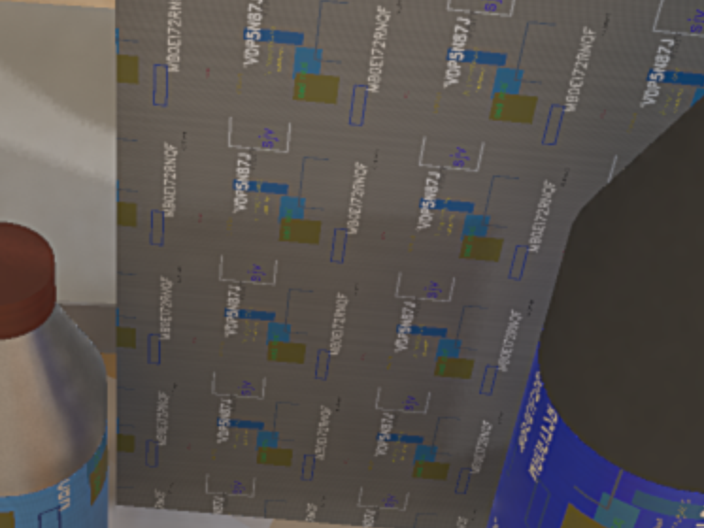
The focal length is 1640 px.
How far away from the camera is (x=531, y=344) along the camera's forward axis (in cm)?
48.8

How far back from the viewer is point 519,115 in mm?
426

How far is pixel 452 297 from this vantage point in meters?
0.475

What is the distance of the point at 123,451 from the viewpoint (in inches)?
20.88

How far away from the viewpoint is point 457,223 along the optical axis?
0.454 m

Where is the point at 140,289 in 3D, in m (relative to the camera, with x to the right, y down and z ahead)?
(-0.061, 0.007, 0.476)

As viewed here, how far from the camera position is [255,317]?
19.03 inches

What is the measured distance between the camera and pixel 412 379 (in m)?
0.501

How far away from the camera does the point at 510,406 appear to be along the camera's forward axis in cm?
50.8

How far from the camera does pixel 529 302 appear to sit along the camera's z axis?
47.5 cm

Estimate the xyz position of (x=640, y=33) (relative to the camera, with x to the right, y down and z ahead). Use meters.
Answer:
(0.071, -0.057, 0.406)
